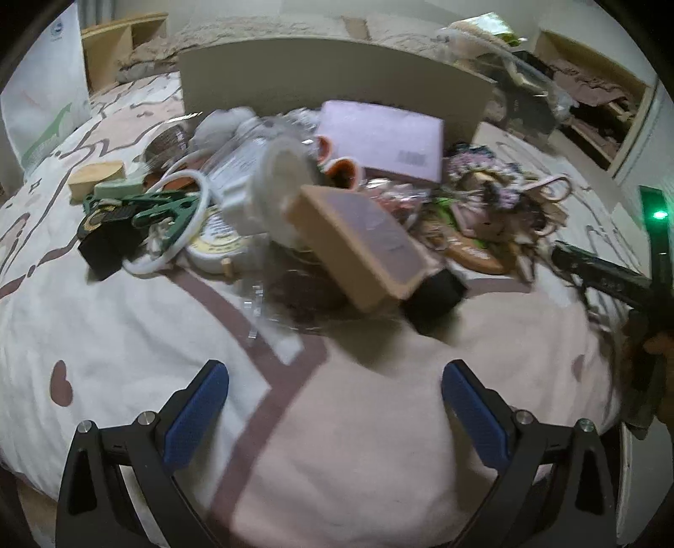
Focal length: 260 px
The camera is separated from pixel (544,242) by 20.9 centimetres.
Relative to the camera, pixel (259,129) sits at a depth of 17.8 centimetres.
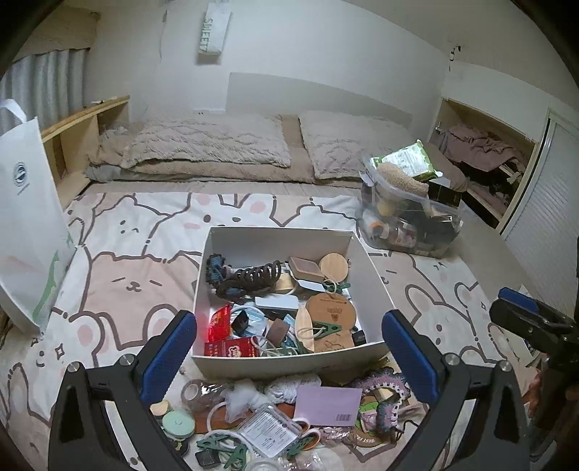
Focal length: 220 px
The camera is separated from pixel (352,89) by 100.4 centimetres.
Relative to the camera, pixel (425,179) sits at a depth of 51.2 centimetres.
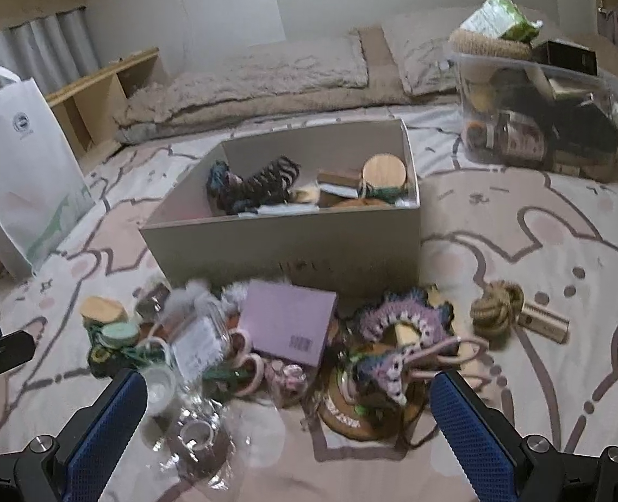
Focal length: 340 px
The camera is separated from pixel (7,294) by 47.5 centimetres.
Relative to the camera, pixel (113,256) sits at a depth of 53.5 centimetres.
